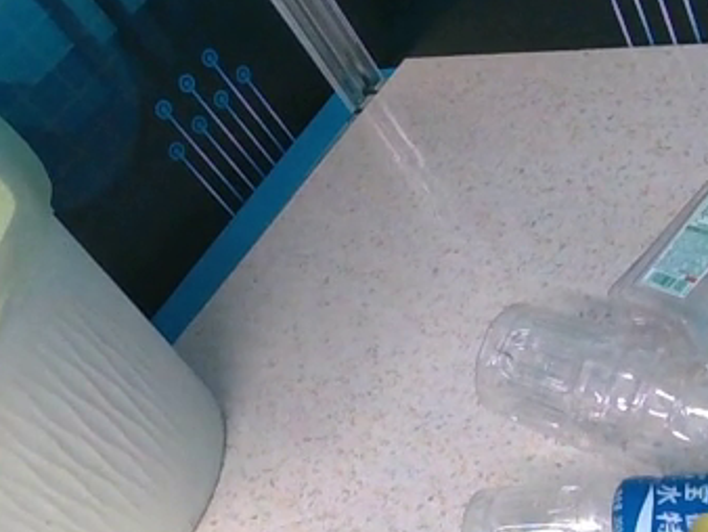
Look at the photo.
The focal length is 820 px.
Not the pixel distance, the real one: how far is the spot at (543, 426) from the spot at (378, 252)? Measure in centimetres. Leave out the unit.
25.8
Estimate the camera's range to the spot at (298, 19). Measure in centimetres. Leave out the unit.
85.7
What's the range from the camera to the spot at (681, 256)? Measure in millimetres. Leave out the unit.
442
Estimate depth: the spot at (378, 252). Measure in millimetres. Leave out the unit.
674
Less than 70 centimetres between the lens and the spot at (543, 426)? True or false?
True.
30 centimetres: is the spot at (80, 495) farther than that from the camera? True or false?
True.
